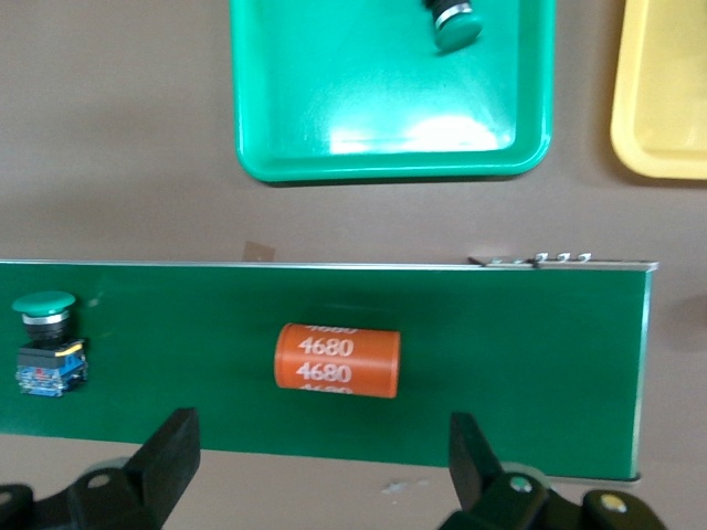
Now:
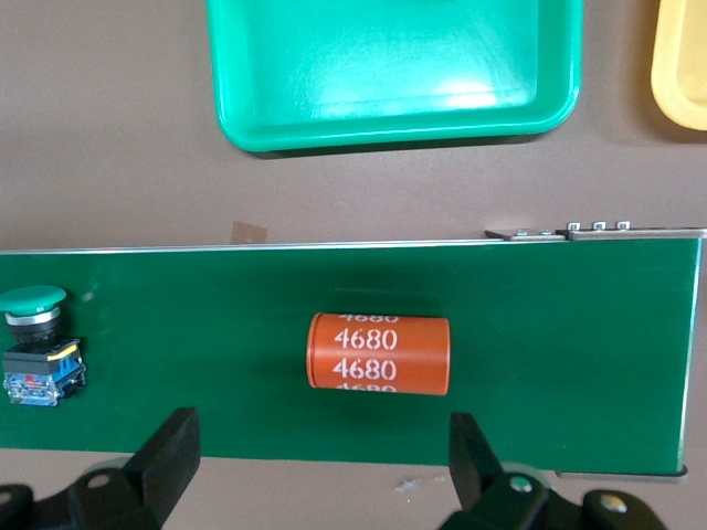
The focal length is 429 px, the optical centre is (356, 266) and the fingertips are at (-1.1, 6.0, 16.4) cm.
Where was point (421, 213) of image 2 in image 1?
[412, 240]
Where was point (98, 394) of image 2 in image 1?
[98, 389]
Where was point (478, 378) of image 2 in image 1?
[444, 384]
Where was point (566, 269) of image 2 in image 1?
[531, 294]
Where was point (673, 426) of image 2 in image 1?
[626, 436]
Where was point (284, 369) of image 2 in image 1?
[261, 372]
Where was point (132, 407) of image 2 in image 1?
[128, 402]
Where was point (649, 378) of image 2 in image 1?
[604, 392]
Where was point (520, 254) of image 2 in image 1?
[492, 279]
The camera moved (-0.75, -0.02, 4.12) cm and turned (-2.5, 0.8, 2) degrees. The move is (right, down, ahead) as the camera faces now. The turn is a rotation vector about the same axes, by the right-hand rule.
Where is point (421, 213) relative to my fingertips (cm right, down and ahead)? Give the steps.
In image 1: (412, 240)
Lens distortion: small
With the camera's turn undone = (412, 240) rotated by (2.5, -0.8, -2) degrees = (405, 219)
Parallax in x = 405 - 421 = -16 px
Pixels from centre = 405 - 356 = 49 px
Depth = (focal length * move right - pixels from centre * move ahead) / parallax = (429 * (-0.75) - 49 * 4.12) / (-16) = (-321.75 - 201.88) / (-16) = -523.63 / (-16) = 32.7 cm
Right of the camera = (x - centre x) * depth / focal length = (421 - 356) * 32.7 / 429 = 5.0 cm
Down from the camera = (y - centre y) * depth / focal length = (213 - 266) * 32.7 / 429 = -4.0 cm
Offset = (right, down, depth) - fingertips = (5.0, -4.0, 32.7) - (-1.1, 6.0, 16.4) = (6.1, -10.0, 16.3) cm
Between the fingers? no
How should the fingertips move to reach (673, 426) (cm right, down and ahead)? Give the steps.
In image 1: (626, 436)
Lens distortion: small
With the camera's turn undone = (626, 436) rotated by (2.5, -0.8, -2) degrees = (619, 404)
Parallax in x = 619 - 673 = -54 px
Pixels from centre = 619 - 356 = 263 px
Depth = (focal length * move right - pixels from centre * move ahead) / parallax = (429 * (-0.75) - 263 * 4.12) / (-54) = (-321.75 - 1083.56) / (-54) = -1405.31 / (-54) = 26.0 cm
Right of the camera: about 19.5 cm
Down from the camera: about 9.8 cm
Offset = (right, down, depth) - fingertips = (19.5, 9.8, 26.0) - (-1.1, 6.0, 16.4) = (20.6, 3.8, 9.6) cm
Between the fingers? no
